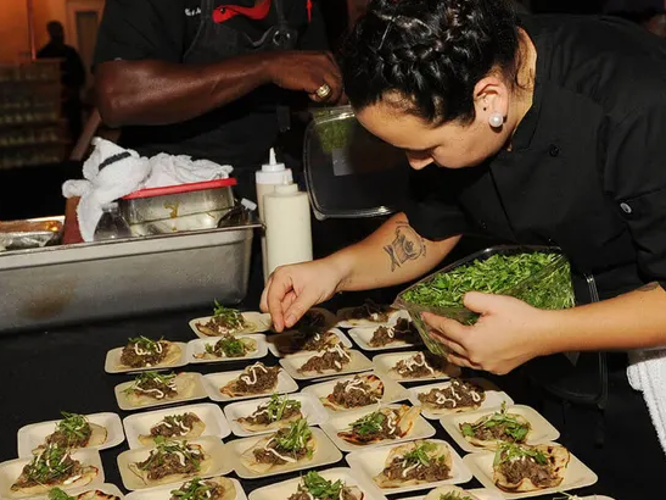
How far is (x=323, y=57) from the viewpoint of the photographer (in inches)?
104

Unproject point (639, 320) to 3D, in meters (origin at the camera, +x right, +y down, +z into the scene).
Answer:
(0.51, 0.12, 1.59)

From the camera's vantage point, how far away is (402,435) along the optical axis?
1.88 meters

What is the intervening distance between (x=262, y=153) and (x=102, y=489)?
5.55 ft

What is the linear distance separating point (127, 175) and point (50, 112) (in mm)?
4976

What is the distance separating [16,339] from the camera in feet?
7.86

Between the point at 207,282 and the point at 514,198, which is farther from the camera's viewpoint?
the point at 207,282

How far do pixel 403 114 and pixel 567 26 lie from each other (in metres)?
0.42

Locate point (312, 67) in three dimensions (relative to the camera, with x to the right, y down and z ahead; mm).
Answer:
(-54, -485, 2604)

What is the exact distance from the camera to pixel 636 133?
1561 mm

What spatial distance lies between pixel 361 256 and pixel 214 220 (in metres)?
0.55

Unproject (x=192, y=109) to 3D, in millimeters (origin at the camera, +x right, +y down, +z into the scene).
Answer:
(-392, -395, 2763)

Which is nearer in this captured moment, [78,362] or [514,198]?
[514,198]

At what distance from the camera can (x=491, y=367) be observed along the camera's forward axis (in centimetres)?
158

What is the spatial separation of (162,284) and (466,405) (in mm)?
906

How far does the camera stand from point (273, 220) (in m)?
2.53

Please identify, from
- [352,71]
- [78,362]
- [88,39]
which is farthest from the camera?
[88,39]

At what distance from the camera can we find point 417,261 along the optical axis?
221 cm

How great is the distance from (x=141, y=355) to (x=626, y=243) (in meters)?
1.12

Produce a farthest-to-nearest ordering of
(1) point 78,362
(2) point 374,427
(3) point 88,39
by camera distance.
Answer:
(3) point 88,39 → (1) point 78,362 → (2) point 374,427

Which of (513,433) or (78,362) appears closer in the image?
(513,433)

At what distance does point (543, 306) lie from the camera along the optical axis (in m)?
1.63

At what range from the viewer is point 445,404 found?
79.6 inches
